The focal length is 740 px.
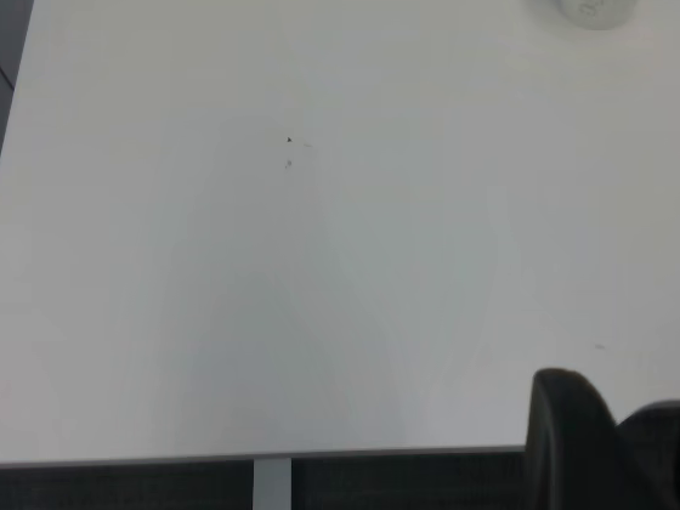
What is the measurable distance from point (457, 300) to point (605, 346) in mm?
100

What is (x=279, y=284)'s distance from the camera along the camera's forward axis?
1.701ft

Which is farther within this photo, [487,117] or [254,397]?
[487,117]

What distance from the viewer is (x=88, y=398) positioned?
49.0 cm

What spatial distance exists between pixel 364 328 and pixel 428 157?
0.144 meters

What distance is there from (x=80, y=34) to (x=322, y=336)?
0.332 meters

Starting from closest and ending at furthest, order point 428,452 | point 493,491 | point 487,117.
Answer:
point 428,452, point 487,117, point 493,491

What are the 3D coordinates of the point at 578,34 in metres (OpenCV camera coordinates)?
(0.192, -0.178, 0.601)

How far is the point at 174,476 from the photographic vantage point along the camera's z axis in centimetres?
131.3

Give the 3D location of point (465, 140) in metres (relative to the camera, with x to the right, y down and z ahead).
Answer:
(0.095, -0.087, 0.563)

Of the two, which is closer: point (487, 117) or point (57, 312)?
point (57, 312)

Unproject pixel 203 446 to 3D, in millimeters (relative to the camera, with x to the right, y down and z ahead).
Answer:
(-86, 121, 474)

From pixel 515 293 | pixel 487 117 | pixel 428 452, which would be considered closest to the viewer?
pixel 428 452

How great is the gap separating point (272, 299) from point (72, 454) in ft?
0.523

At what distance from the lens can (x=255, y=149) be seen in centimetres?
56.6

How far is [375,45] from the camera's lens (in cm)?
60.4

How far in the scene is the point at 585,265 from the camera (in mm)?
516

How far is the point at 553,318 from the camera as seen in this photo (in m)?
0.500

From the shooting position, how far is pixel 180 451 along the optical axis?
1.553 ft

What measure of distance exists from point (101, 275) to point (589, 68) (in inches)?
15.81

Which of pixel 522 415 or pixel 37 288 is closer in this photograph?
pixel 522 415

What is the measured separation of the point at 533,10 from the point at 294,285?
309mm

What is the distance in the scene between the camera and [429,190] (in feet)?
1.791
